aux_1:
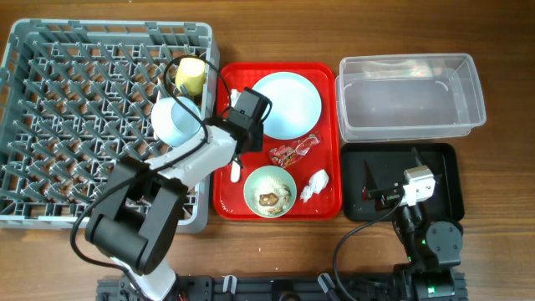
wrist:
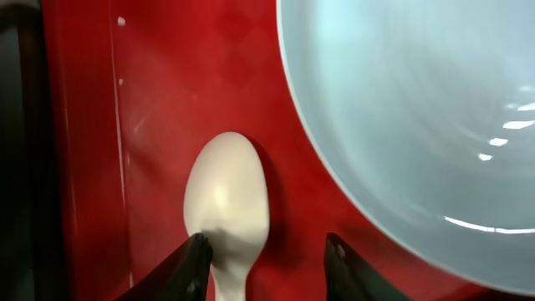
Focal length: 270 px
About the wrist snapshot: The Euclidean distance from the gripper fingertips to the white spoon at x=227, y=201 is 0.021m.
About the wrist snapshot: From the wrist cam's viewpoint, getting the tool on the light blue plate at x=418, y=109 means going up.
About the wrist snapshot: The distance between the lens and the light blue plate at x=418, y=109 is 0.105m.
